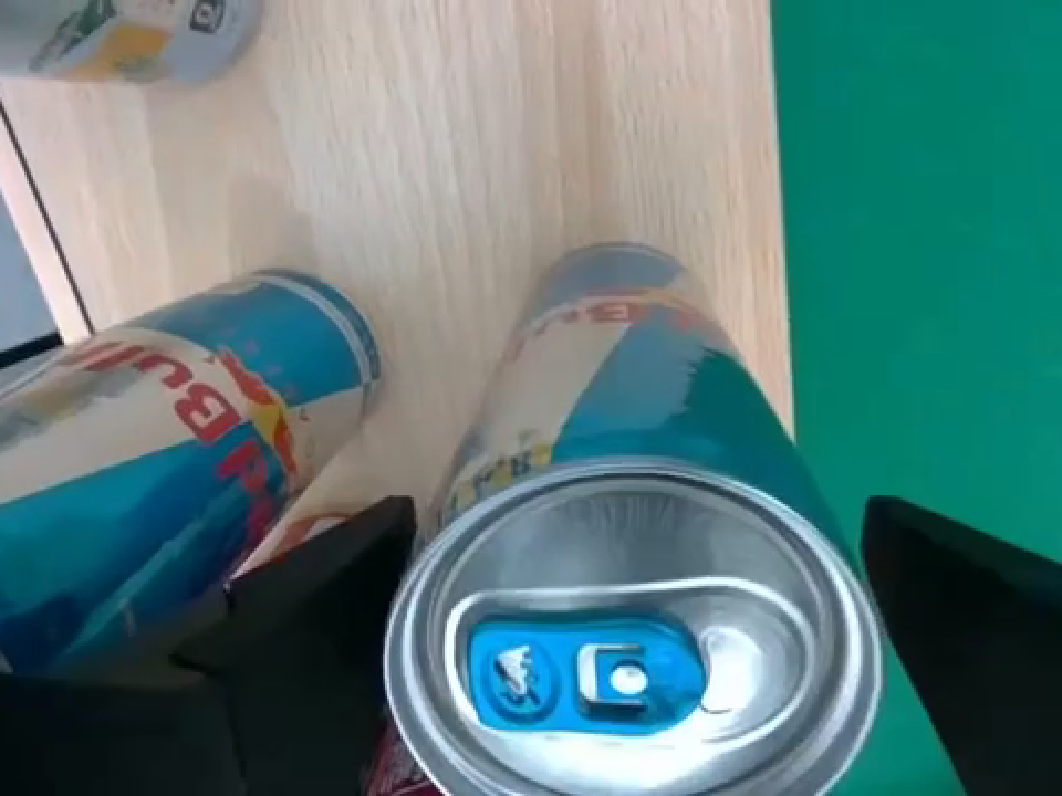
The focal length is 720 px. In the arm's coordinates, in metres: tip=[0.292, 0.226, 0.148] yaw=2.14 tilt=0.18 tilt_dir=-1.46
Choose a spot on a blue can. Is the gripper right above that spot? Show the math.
Blue can: pixel (78, 507)
Going straight down, the gripper lands at: (640, 530)
Gap right in the image ≈ -0.070 m
Gap up in the image ≈ 0.011 m
Image right, in the arm's axes = (cos(yaw), sin(yaw)) = (cos(2.14), sin(2.14)) = (-0.539, 0.842)
Image up, in the arm's axes = (-sin(yaw), cos(yaw)) = (-0.842, -0.539)
Move = gap right * image right + gap up * image up = -0.070 * (-0.539, 0.842) + 0.011 * (-0.842, -0.539) = (0.028, -0.065) m
Target = tip + move = (0.292, 0.226) + (0.028, -0.065) = (0.320, 0.161) m
Distance to move = sqrt(0.028^2 + (-0.065)^2) = 0.071 m
Lined up (within 0.02 m)? 0.071 >= 0.02, so no
